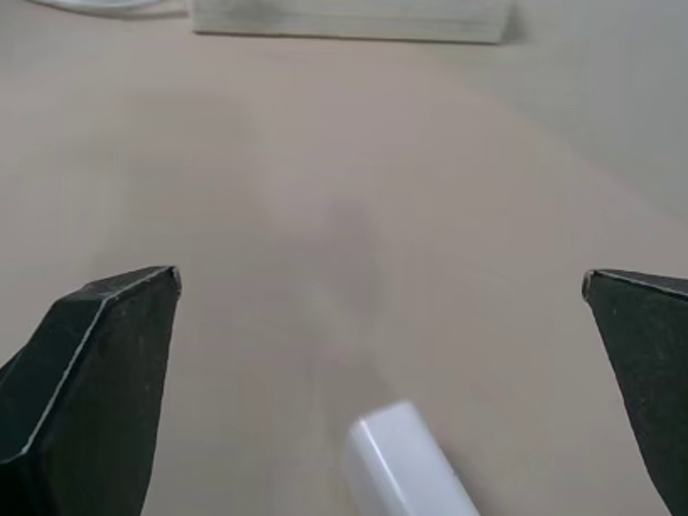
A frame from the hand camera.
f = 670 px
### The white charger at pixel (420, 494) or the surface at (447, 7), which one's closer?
The white charger at pixel (420, 494).

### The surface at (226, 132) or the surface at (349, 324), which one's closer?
The surface at (349, 324).

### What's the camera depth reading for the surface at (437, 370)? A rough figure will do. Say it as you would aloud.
Twenty-four centimetres.

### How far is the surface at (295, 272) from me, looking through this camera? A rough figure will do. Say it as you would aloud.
Twenty-six centimetres.

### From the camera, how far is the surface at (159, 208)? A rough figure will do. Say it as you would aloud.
Twenty-seven centimetres.

